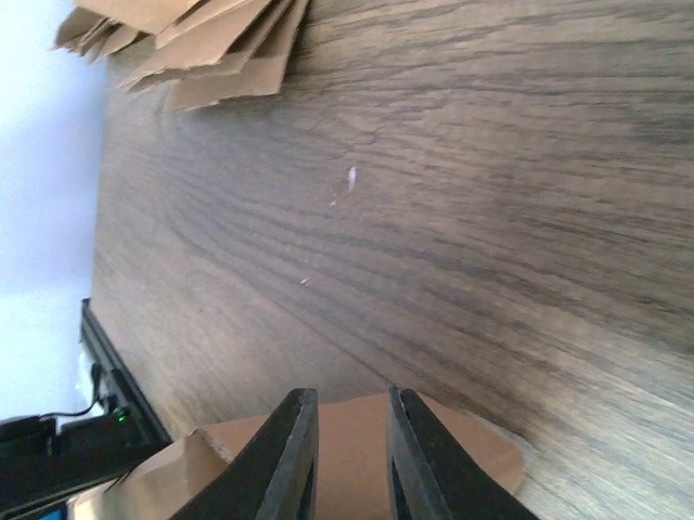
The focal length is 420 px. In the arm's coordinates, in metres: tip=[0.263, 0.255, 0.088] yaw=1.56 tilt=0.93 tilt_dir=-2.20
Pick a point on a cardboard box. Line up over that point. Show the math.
Cardboard box: at (352, 473)
Where the gripper would land: (514, 366)
Gap right in the picture: about -0.017 m
Gap up in the picture: about -0.024 m
Picture right, in the arm's axes = (cos(yaw), sin(yaw)) = (cos(1.56), sin(1.56)) = (0.011, 1.000)
Picture up, in the arm's axes = (-sin(yaw), cos(yaw)) = (-1.000, 0.011)
Move = gap right * picture right + gap up * picture up = -0.017 * (0.011, 1.000) + (-0.024) * (-1.000, 0.011) = (0.024, -0.017) m
Goal = tip + move = (0.263, 0.255) + (0.024, -0.017) = (0.287, 0.238) m
Distance to move = sqrt(0.024^2 + (-0.017)^2) = 0.029 m
Lined up already (within 0.02 m)? 0.029 >= 0.02, so no
